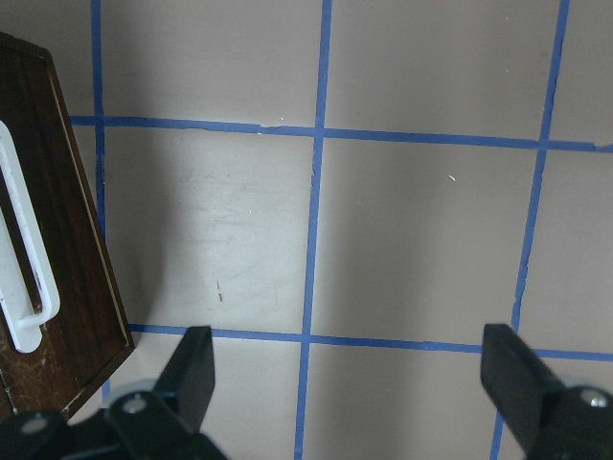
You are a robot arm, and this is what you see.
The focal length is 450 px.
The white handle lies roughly 29.9 cm from the fingertips.
